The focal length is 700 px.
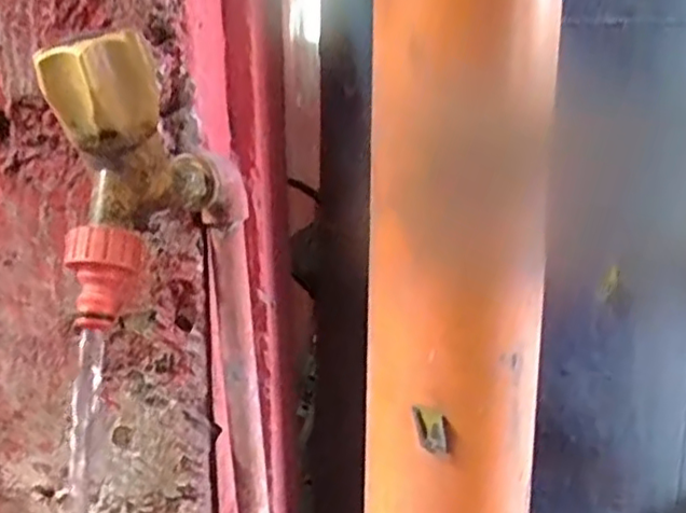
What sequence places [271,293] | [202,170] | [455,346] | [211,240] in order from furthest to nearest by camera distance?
[271,293]
[211,240]
[202,170]
[455,346]

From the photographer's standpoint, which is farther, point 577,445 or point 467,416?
point 577,445

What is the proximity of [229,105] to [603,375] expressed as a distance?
360 millimetres

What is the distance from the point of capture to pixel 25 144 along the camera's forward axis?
0.39 m

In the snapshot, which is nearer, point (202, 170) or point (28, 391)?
point (202, 170)

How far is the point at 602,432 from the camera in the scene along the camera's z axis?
563 millimetres

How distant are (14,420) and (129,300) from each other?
0.356 feet

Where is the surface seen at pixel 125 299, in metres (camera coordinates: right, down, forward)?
(-0.125, 0.024, 0.401)

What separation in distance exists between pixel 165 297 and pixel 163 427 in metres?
0.08

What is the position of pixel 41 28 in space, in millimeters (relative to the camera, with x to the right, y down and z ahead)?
(-162, -123, 376)

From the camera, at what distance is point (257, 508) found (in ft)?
1.46

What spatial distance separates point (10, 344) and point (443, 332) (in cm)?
26.6

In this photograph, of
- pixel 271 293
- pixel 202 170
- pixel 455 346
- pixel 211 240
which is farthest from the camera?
pixel 271 293

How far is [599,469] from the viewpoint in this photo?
0.56 m

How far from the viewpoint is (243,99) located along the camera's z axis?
1.581 ft

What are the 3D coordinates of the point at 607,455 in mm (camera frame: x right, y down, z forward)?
(215, 161, 566)

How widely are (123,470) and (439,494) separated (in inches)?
8.20

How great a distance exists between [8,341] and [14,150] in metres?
0.11

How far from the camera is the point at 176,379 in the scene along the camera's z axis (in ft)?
1.36

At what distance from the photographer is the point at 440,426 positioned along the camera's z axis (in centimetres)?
30.4

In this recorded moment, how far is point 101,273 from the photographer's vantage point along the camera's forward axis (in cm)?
30.1

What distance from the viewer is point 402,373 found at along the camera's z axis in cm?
31.3

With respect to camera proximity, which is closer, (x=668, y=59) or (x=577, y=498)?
(x=668, y=59)
